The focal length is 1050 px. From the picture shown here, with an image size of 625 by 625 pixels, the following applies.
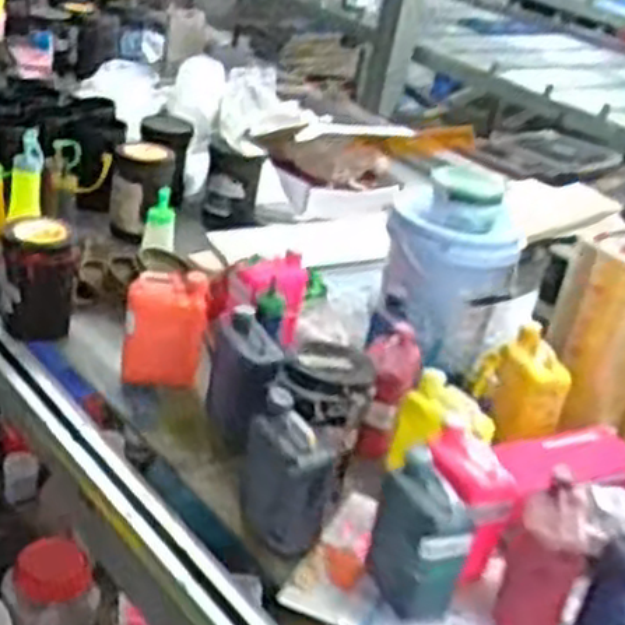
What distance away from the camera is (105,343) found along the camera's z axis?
5.019ft

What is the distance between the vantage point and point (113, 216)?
178.6cm

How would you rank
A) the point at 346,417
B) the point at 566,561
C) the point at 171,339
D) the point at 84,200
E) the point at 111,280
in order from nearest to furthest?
1. the point at 566,561
2. the point at 346,417
3. the point at 171,339
4. the point at 111,280
5. the point at 84,200

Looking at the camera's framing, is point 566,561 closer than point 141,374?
Yes

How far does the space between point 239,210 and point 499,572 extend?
96.0 cm

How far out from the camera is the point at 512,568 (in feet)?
3.79

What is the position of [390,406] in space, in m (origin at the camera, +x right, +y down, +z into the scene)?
(0.095, 0.116, 1.316)

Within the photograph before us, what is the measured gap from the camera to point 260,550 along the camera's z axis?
118.5 centimetres

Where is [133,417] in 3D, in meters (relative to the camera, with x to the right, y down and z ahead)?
(-0.240, 0.140, 1.393)

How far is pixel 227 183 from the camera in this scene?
1881 mm

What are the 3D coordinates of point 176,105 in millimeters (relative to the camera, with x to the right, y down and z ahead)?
(-283, -429, 2202)

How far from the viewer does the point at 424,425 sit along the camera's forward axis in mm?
1237

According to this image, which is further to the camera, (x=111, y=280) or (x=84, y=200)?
(x=84, y=200)

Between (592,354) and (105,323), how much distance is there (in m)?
0.70

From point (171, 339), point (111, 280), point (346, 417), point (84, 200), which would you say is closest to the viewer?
point (346, 417)

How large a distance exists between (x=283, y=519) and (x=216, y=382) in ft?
0.89

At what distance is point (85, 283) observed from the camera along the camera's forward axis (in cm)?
163.6

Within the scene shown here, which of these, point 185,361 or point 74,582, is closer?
point 185,361

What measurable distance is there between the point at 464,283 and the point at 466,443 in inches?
16.71

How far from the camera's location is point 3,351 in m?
1.38

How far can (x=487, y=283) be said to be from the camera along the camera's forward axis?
1.57 metres

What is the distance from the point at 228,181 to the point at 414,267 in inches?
19.29

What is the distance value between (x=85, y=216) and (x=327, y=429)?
29.25 inches
